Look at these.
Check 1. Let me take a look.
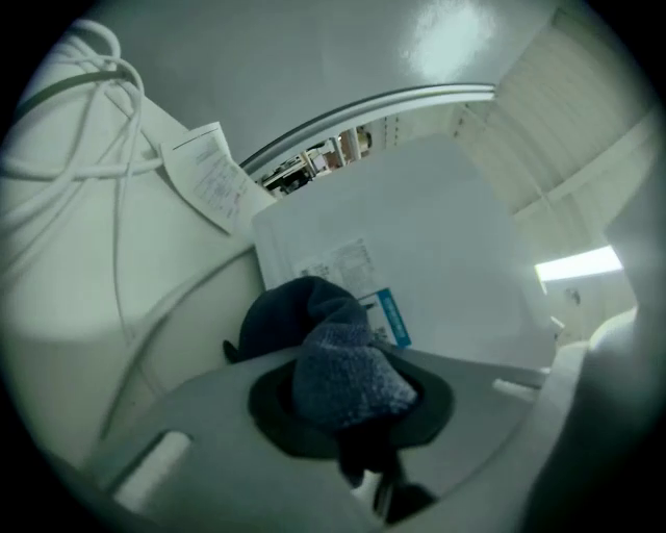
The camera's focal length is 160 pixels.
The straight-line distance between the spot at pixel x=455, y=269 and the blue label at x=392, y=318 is 6.6 cm.
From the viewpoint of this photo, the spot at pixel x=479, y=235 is 11.1 cm away.
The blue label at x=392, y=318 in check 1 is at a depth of 11.7 cm.
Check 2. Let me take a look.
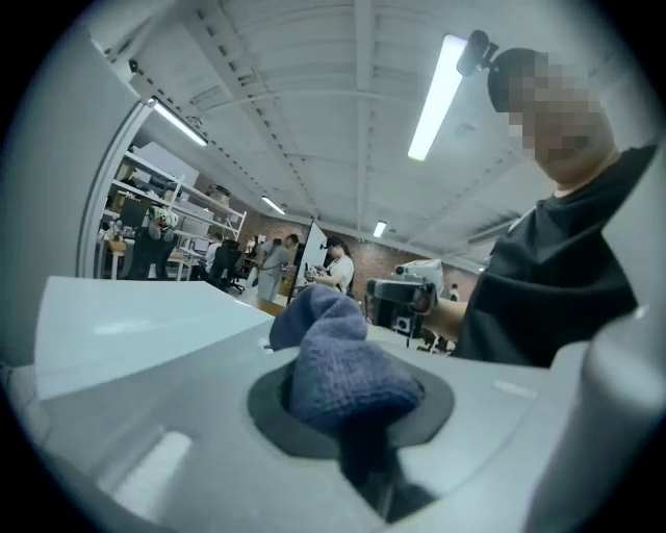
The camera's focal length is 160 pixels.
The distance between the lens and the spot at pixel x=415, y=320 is 25.4 cm.
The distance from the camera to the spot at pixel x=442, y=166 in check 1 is 12.4 cm.
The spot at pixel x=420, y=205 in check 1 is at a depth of 12.4 cm.
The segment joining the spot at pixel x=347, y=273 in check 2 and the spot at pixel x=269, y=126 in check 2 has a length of 224.6 cm.
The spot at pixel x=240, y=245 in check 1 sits 15.3 cm from the camera.
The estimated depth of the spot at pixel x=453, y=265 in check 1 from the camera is 11.4 cm.
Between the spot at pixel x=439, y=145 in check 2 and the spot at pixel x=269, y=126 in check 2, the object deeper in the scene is the spot at pixel x=269, y=126 in check 2.
